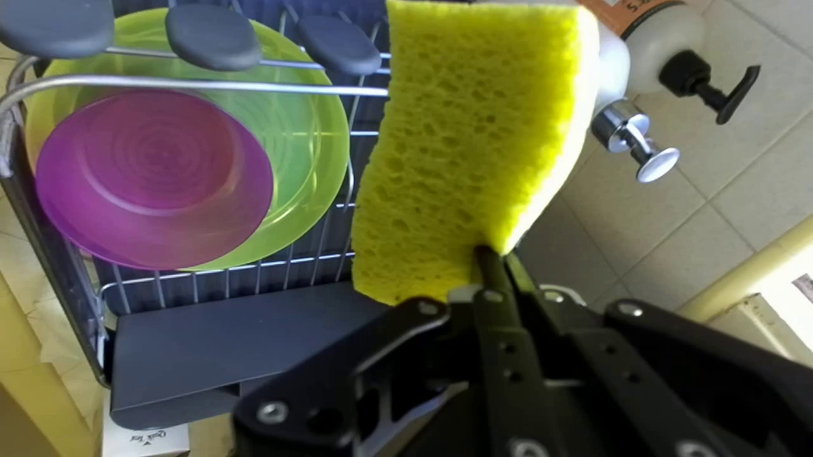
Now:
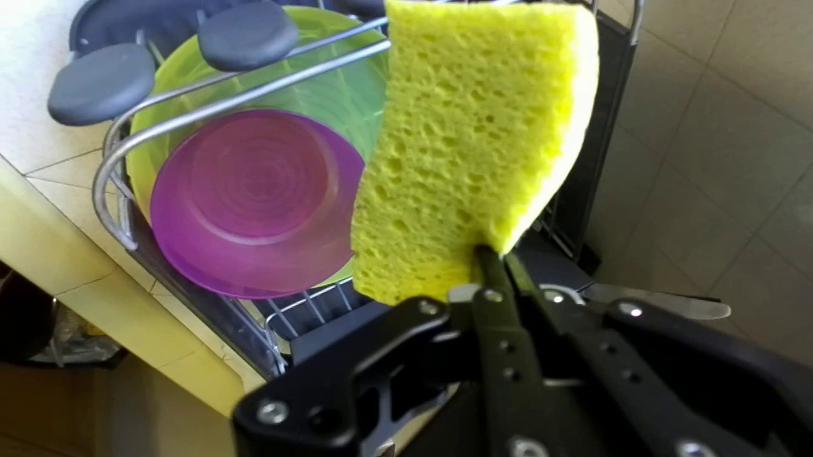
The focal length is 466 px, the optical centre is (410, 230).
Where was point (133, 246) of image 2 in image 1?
[8, 173]
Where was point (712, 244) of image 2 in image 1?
hidden
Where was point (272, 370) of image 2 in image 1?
[90, 341]
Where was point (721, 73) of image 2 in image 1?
[564, 200]
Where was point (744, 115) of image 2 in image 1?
[570, 236]
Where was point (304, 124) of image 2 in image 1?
[226, 119]
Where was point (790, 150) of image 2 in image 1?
[591, 273]
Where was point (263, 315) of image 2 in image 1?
[100, 280]
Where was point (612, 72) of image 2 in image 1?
hidden
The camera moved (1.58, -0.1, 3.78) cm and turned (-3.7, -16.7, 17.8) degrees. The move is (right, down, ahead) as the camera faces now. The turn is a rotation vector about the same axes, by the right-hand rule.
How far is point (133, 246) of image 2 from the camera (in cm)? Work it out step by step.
In image 1: (8, 173)
Lens distortion: small
Without the rotation = (8, 173) rotated by (3.7, 16.7, -17.8) degrees = (197, 241)
Parallax in x = 197 - 133 = 64 px
Pixels from centre = 197 - 410 = -213 px
Depth = (focal length * move right - pixels from centre * move ahead) / parallax = (466 * 1.58 - (-213) * 3.78) / 64 = (736.28 - (-805.14)) / 64 = 1541.42 / 64 = 24.1 cm
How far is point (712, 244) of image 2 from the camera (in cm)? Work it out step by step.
In image 1: hidden, so can't triangulate
Depth ~ 45.3 cm
